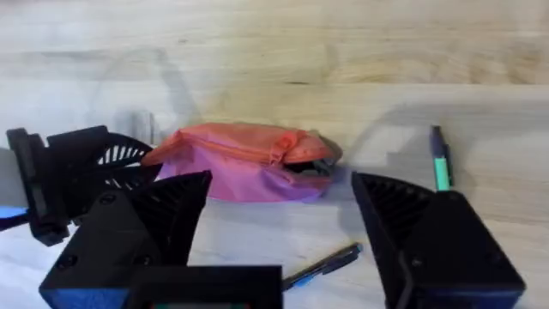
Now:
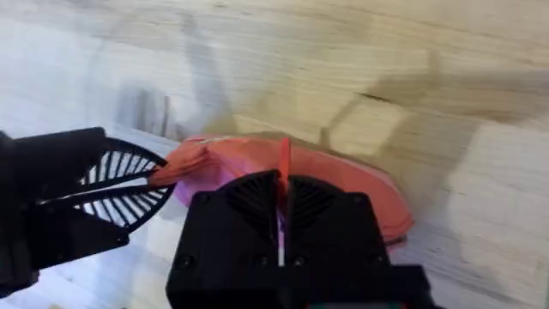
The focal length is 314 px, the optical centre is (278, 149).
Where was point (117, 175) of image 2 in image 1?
[118, 158]
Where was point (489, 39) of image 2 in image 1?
[360, 30]
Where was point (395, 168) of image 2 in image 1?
[319, 130]
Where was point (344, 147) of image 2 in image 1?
[282, 122]
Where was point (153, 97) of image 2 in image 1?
[141, 116]
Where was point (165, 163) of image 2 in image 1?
[151, 149]
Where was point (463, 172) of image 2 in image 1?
[364, 123]
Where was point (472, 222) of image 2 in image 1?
[377, 157]
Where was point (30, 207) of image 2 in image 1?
[62, 178]
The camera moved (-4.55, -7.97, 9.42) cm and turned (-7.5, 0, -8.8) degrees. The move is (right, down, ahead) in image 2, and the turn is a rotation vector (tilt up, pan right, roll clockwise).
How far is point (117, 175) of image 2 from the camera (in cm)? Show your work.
Match in image 1: (118, 158)
Lens distortion: small
Without the rotation = (118, 158) rotated by (7.5, 0, 8.8) degrees = (120, 92)
Parallax in y = 92 − 175 = -83 px
Pixels from centre = 92 − 149 = -57 px
Depth = (focal length × move down − pixels from centre × move ahead) ÷ parallax = (314 × (-7.97) − (-57) × 9.42) ÷ (-83) = (-2502.58 − (-536.94)) ÷ (-83) = -1965.64 ÷ (-83) = 23.7 cm
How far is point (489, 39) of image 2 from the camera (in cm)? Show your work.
Match in image 1: (360, 30)
Lens distortion: small
Without the rotation = (360, 30) rotated by (7.5, 0, 8.8) degrees = (386, -4)
Parallax in x = 386 − 489 = -103 px
Pixels from centre = 386 − 278 = 108 px
Depth = (focal length × move right − pixels from centre × move ahead) ÷ parallax = (314 × (-4.55) − 108 × 9.42) ÷ (-103) = (-1428.7 − 1017.36) ÷ (-103) = -2446.06 ÷ (-103) = 23.7 cm
